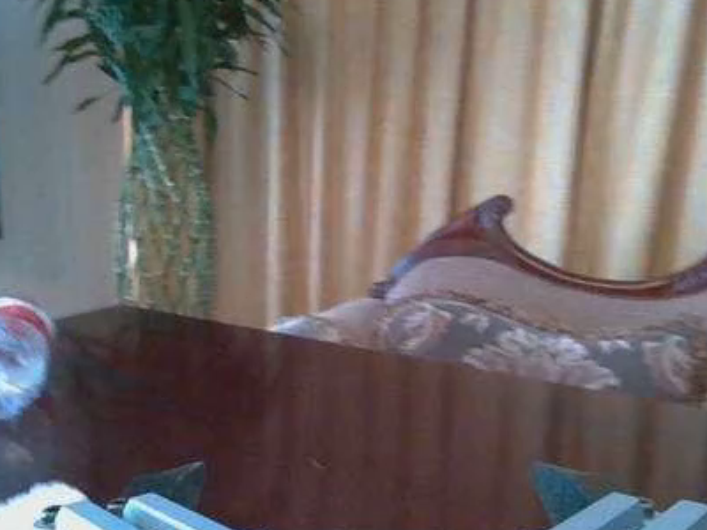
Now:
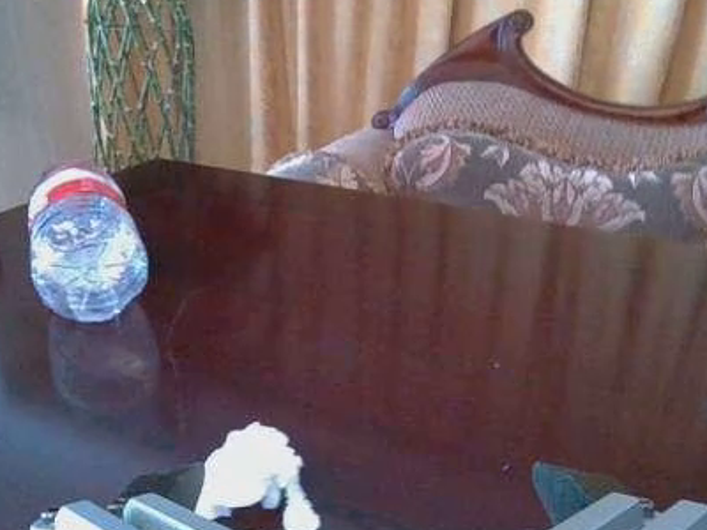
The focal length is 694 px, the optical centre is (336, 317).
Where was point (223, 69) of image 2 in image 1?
[246, 245]
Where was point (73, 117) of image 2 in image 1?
[100, 282]
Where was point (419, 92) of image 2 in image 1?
[412, 266]
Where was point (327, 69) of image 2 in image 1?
[339, 246]
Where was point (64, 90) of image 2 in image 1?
[102, 260]
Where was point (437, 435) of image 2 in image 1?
[232, 512]
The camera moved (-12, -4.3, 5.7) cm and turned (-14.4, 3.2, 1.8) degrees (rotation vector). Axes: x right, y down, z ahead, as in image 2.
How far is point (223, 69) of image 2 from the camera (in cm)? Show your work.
Match in image 1: (246, 245)
Lens distortion: small
With the camera's turn undone = (246, 245) rotated by (14.4, -3.2, -1.8) degrees = (194, 62)
Disparity in x = 194 - 223 = -29 px
Pixels from centre = 194 - 336 = -142 px
Depth = (focal length · move right - pixels from centre · move ahead) / disparity = (694 · (-12) - (-142) · 5.7) / (-29) = (-8328 - (-809.4)) / (-29) = -7518.6 / (-29) = 259.3 cm
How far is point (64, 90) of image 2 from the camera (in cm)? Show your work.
Match in image 1: (102, 260)
Lens distortion: small
With the camera's turn undone = (102, 260) rotated by (14.4, -3.2, -1.8) degrees = (39, 82)
Disparity in x = 39 - 64 = -25 px
Pixels from centre = 39 - 336 = -297 px
Depth = (focal length · move right - pixels from centre · move ahead) / disparity = (694 · (-12) - (-297) · 5.7) / (-25) = (-8328 - (-1692.9)) / (-25) = -6635.1 / (-25) = 265.4 cm
